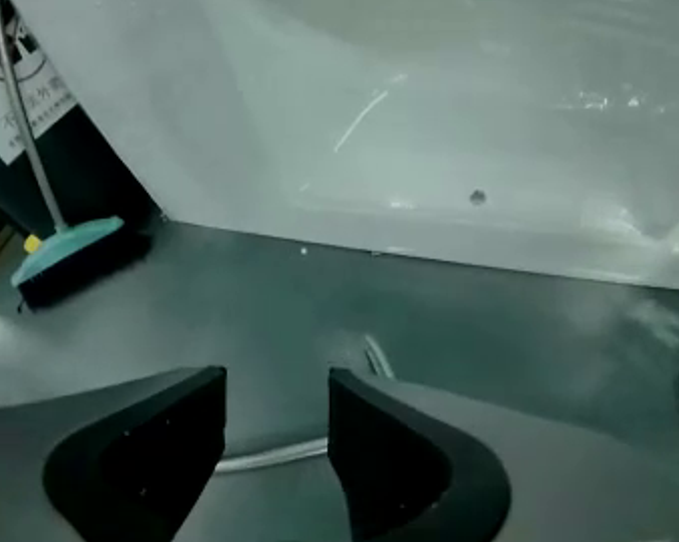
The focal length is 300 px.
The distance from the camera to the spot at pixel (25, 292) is 38.2 centimetres.
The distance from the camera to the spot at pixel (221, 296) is 41.8 centimetres.
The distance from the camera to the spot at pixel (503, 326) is 35.1 centimetres.
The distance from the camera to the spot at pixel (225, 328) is 39.2 centimetres.
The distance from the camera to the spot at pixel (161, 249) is 48.0 centimetres.
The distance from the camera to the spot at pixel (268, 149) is 30.8 centimetres.
